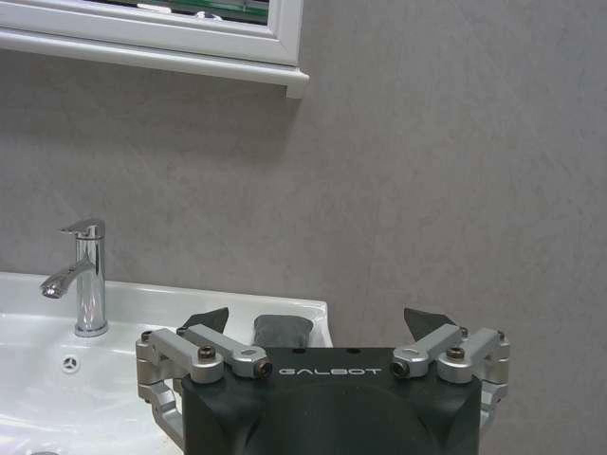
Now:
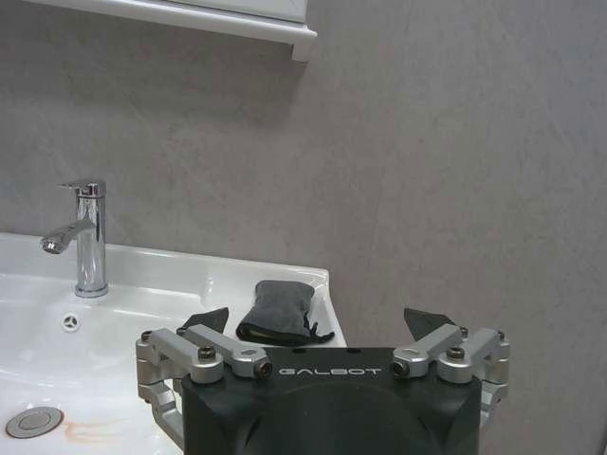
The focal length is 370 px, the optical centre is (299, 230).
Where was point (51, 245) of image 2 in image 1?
[51, 291]
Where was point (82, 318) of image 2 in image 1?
[81, 358]
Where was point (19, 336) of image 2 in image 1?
[18, 379]
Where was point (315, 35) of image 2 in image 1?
[307, 78]
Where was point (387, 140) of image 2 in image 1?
[382, 173]
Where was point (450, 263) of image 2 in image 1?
[448, 292]
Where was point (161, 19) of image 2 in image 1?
[158, 66]
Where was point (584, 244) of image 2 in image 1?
[582, 269]
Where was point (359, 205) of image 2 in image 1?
[356, 237]
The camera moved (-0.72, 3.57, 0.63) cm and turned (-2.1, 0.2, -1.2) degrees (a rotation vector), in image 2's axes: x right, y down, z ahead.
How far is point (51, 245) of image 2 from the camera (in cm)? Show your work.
In image 1: (51, 291)
Lens distortion: small
With the camera's turn undone = (51, 291) rotated by (2.1, -0.2, 1.2) degrees = (49, 272)
Disparity in y = 272 − 245 = 27 px
Pixels from centre = 272 − 230 = 42 px
Depth = (focal length × move down − pixels from centre × move ahead) ÷ disparity = (370 × 3.57 − 42 × 0.63) ÷ 27 = (1320.9 − 26.46) ÷ 27 = 1294.44 ÷ 27 = 47.9 cm
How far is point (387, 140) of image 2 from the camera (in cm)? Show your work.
In image 1: (382, 173)
Lens distortion: small
With the camera's turn undone = (382, 173) rotated by (2.1, -0.2, 1.2) degrees = (382, 161)
Disparity in y = 161 − 140 = 21 px
Pixels from centre = 161 − 230 = -69 px
Depth = (focal length × move down − pixels from centre × move ahead) ÷ disparity = (370 × 3.57 − (-69) × 0.63) ÷ 21 = (1320.9 − (-43.47)) ÷ 21 = 1364.37 ÷ 21 = 65.0 cm
